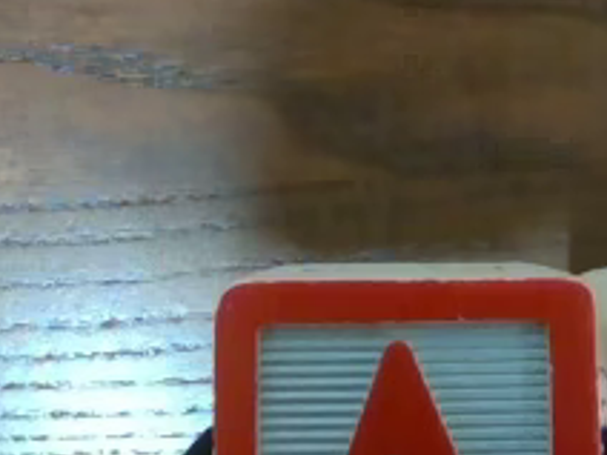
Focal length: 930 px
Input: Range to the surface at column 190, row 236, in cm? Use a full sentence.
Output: From the viewpoint of this photo, the surface at column 190, row 236 is 12.6 centimetres away.
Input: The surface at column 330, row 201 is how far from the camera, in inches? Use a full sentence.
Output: Measured from the camera, the surface at column 330, row 201 is 4.9 inches away.
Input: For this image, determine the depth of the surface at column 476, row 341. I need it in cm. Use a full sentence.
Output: From the lens, the surface at column 476, row 341 is about 7.4 centimetres away.
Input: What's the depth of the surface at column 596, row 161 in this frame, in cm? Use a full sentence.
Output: The surface at column 596, row 161 has a depth from the camera of 12.0 centimetres.
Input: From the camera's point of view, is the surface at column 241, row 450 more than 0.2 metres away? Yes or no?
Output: no
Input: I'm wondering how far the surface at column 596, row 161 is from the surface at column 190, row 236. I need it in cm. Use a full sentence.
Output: The actual distance between the surface at column 190, row 236 and the surface at column 596, row 161 is close to 5.5 centimetres.
